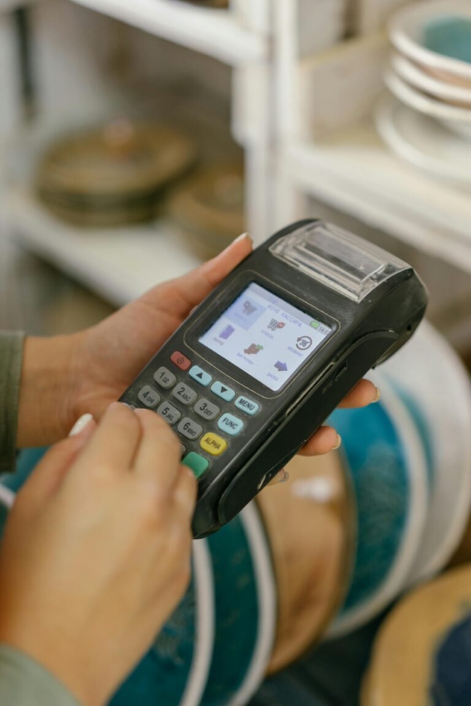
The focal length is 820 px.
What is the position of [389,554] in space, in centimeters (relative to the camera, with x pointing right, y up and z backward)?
(17, -22, -90)

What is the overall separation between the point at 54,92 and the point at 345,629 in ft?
2.93

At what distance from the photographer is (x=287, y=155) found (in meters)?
0.87

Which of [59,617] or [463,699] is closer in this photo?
[59,617]

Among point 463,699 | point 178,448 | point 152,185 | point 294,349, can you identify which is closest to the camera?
point 178,448

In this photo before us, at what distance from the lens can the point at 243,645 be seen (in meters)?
0.75

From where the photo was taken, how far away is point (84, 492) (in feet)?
1.24

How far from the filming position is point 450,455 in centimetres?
90

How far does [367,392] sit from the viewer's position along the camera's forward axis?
53 cm

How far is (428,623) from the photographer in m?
0.84

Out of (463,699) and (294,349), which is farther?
(463,699)

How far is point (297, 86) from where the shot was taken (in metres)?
0.82

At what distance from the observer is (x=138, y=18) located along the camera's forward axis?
95 cm

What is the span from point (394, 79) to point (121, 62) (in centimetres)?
66

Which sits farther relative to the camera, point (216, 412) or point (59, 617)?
point (216, 412)

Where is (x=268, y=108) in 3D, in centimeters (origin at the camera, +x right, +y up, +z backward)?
(4, 26, -87)

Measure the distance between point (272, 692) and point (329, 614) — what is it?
12 cm

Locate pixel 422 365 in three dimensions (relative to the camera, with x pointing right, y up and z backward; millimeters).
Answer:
(207, -14, -907)

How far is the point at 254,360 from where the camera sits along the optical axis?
51 centimetres

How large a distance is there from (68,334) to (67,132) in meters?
0.73

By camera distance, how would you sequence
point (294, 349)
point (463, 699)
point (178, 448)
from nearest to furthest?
point (178, 448) < point (294, 349) < point (463, 699)

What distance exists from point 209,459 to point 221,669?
355 millimetres

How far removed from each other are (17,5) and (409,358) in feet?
2.51
